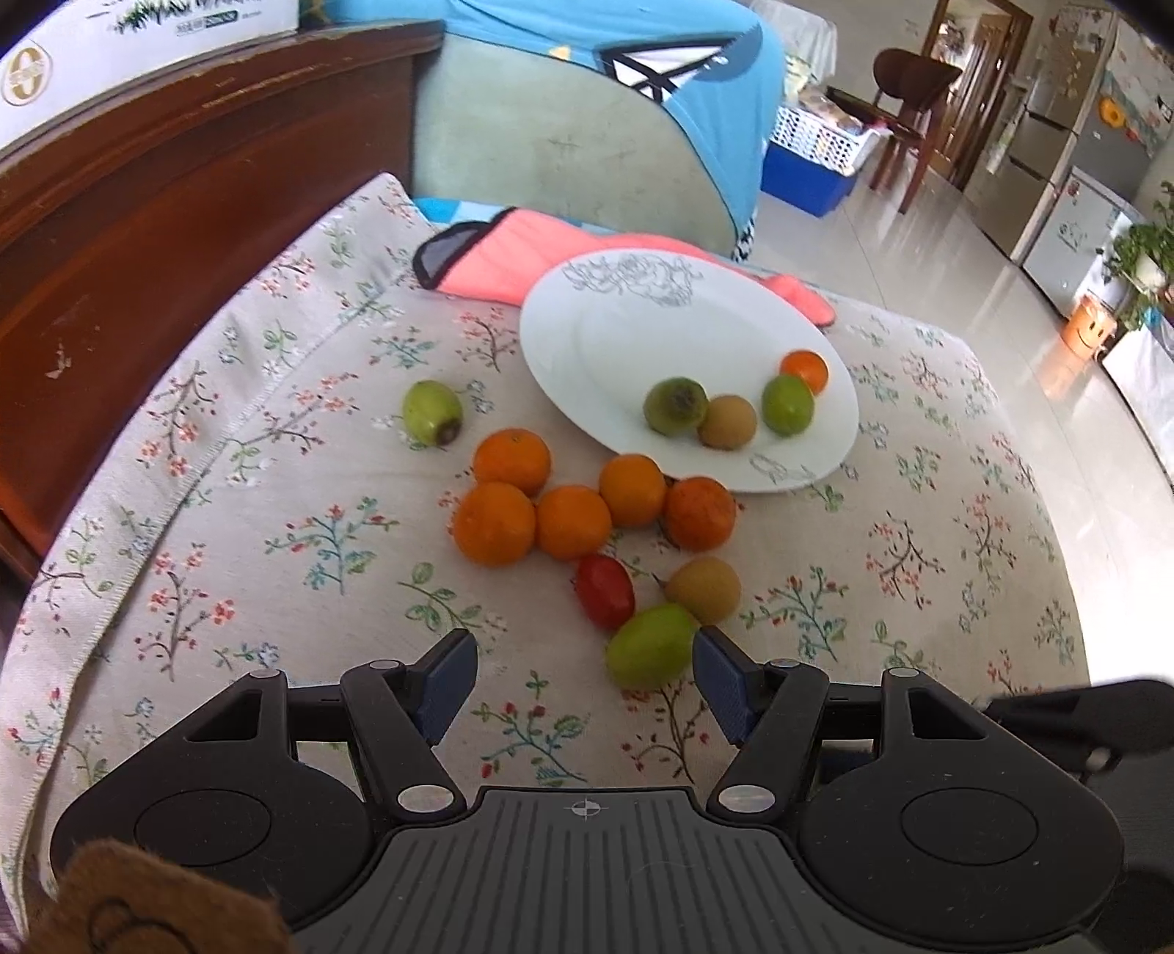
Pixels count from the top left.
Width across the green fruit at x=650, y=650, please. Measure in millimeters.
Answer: Approximately 35 mm.
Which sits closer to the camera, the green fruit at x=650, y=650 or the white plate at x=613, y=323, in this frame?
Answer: It looks like the green fruit is nearer.
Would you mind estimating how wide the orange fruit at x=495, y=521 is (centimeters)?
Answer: Close to 3.2 cm.
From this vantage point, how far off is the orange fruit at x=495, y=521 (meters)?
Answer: About 0.203 m.
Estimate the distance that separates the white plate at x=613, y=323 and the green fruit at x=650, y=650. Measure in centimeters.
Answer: Around 20.8 cm, point to point.
